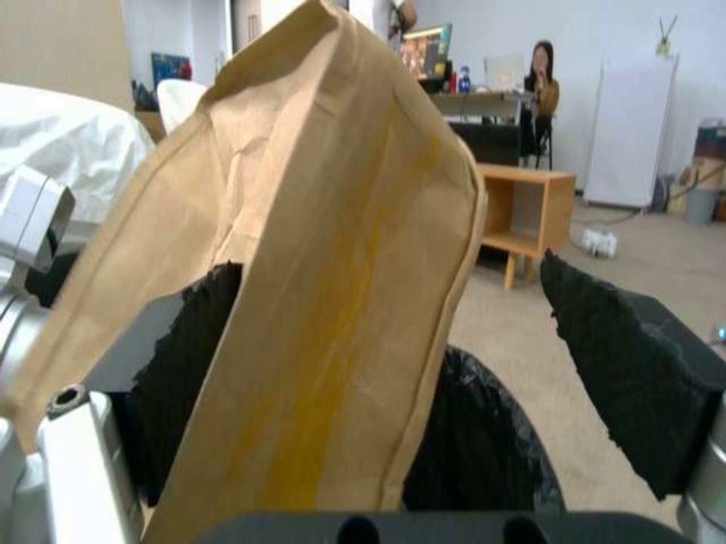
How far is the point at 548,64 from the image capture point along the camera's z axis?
3162 mm

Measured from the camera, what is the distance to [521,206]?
1764 millimetres

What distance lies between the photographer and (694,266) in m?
2.015

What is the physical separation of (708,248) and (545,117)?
1455mm

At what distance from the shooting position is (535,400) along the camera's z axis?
0.967m

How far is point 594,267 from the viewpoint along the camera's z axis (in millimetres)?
1953

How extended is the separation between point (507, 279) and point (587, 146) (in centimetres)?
272.8

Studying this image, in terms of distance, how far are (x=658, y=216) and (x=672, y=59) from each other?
3.208 feet

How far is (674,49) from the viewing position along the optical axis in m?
3.096

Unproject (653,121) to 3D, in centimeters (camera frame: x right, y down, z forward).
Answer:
(254.8, -97.6, 316.1)

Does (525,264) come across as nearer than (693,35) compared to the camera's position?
Yes

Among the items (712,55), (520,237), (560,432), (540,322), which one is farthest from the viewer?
(712,55)

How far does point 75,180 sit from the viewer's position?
2.200 ft

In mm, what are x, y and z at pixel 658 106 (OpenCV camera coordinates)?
(2556, -1062, 3123)

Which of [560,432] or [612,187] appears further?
[612,187]

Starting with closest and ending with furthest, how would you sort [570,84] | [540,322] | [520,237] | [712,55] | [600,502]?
1. [600,502]
2. [540,322]
3. [520,237]
4. [712,55]
5. [570,84]

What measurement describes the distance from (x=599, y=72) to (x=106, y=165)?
13.320 feet

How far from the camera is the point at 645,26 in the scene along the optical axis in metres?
3.172

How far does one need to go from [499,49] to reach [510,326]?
10.861ft

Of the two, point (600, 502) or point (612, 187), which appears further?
point (612, 187)

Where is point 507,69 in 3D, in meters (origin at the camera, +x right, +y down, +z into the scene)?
(1.192, -1.226, 2.967)

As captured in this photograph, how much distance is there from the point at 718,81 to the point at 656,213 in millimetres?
868

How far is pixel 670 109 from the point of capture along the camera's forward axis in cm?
318.5
